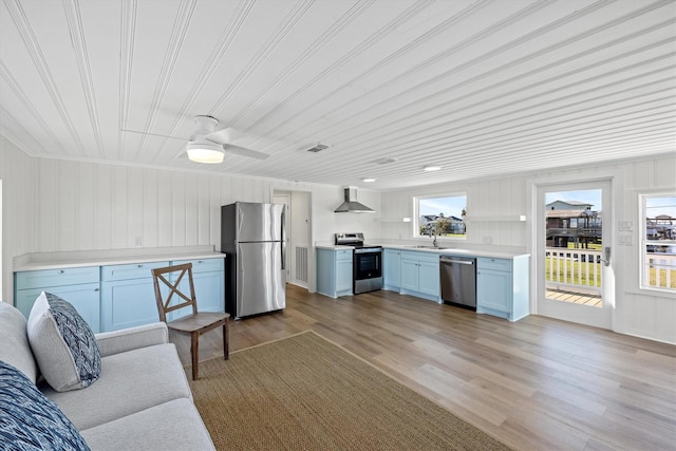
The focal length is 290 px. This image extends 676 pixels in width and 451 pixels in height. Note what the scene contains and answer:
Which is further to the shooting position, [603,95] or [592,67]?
[603,95]

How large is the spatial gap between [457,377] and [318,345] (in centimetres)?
146

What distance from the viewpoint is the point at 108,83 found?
1.76 m

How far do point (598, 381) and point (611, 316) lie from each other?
182cm

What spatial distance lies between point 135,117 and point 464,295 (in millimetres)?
4847

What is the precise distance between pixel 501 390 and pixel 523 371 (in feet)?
1.60

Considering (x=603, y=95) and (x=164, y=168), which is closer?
(x=603, y=95)

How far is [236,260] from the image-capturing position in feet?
13.9

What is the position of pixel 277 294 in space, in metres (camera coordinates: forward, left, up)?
(4.59, 0.96, -1.09)

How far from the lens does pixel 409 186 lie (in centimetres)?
620

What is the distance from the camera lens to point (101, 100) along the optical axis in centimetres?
203

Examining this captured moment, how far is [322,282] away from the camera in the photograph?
5789 mm

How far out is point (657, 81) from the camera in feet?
5.53

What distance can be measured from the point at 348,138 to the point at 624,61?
1.92m

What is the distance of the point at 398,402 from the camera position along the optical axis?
2.23 metres

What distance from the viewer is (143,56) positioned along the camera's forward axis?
1.48 meters

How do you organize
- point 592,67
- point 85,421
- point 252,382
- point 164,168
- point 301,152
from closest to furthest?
point 85,421 → point 592,67 → point 252,382 → point 301,152 → point 164,168

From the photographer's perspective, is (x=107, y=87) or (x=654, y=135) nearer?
(x=107, y=87)

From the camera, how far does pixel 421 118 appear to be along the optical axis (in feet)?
7.55

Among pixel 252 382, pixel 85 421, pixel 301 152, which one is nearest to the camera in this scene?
pixel 85 421

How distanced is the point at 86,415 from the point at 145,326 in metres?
0.93

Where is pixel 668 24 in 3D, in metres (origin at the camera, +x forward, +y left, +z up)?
(1.23, -1.40, 0.85)

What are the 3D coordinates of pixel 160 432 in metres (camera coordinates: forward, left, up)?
(1.23, 0.76, -0.88)
